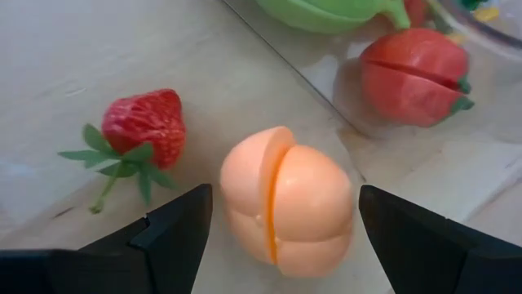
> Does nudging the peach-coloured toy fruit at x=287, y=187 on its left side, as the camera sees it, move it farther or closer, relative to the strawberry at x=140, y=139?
Farther
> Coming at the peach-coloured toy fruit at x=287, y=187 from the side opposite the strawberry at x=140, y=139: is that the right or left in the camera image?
Right
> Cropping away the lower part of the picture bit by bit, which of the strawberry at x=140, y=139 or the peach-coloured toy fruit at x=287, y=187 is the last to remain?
The strawberry
